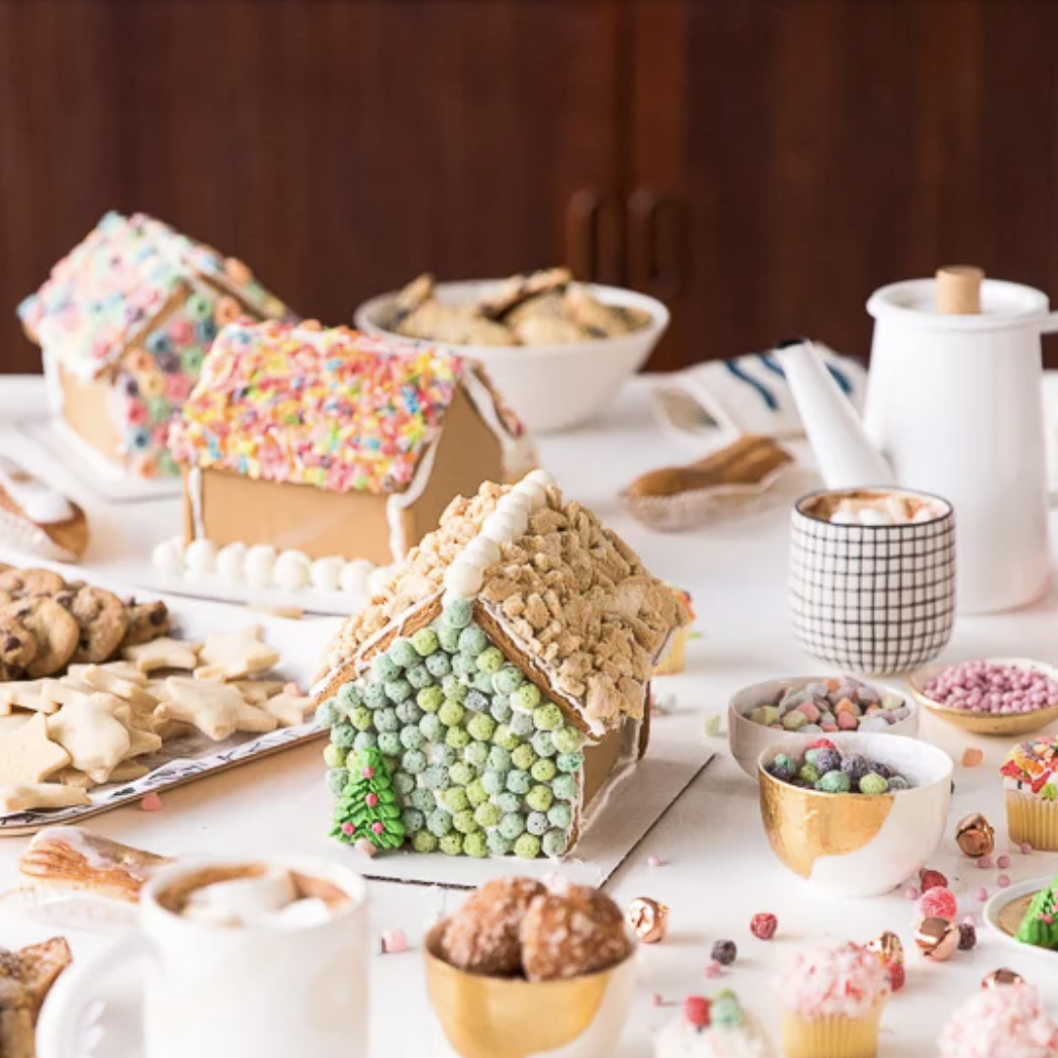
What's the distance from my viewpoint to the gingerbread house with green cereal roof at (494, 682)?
142 centimeters
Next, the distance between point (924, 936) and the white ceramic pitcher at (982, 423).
45 centimeters
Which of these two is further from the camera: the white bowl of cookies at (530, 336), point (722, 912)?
the white bowl of cookies at (530, 336)
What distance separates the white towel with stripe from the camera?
210 centimeters
